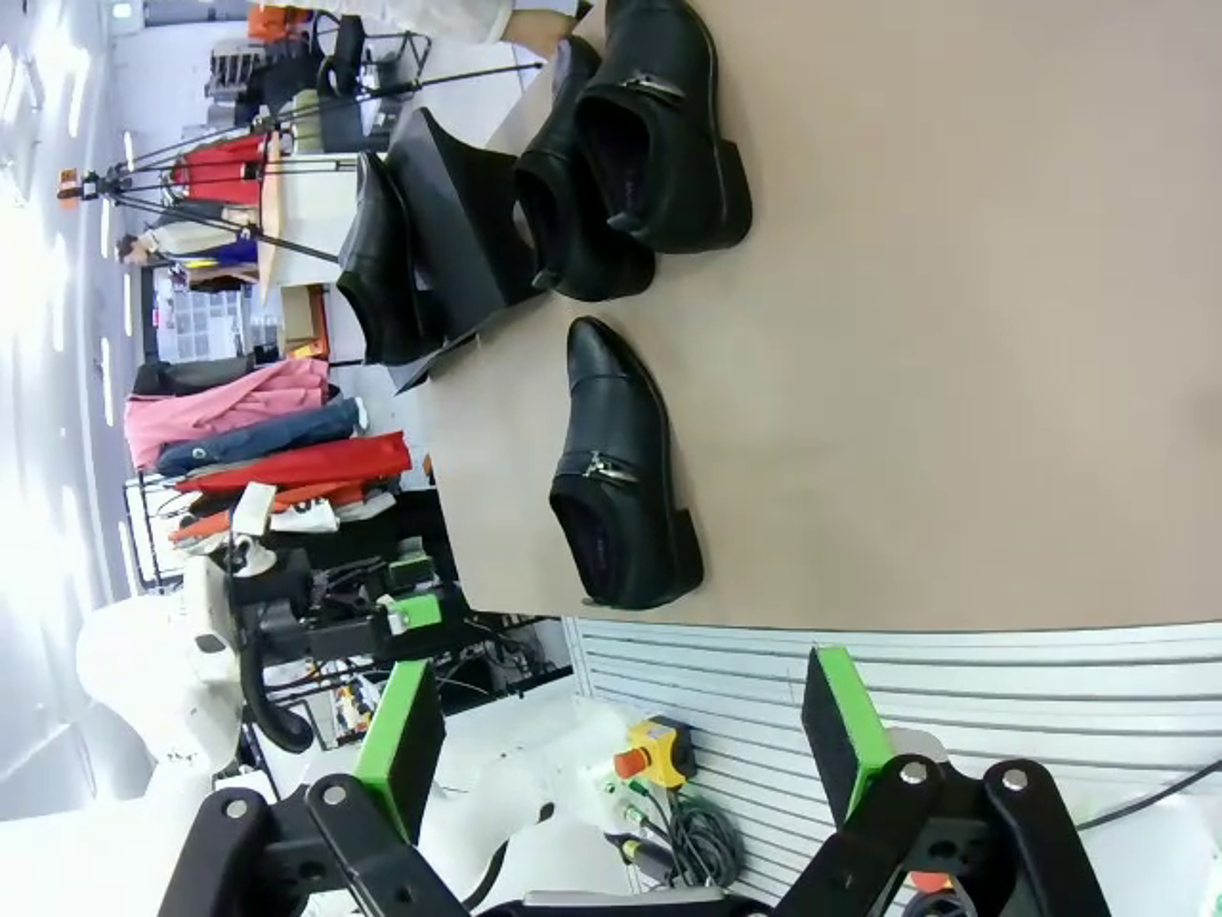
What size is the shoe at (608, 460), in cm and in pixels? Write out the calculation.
Physical size ≈ 27.0 cm
Edge pixels: (575, 321), (645, 609)
Size in pixels = sqrt((645 - 575)^2 + (609 - 321)^2) = 296 px
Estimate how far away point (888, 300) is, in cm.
39.5
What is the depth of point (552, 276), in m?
0.553
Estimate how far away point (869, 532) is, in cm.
44.2
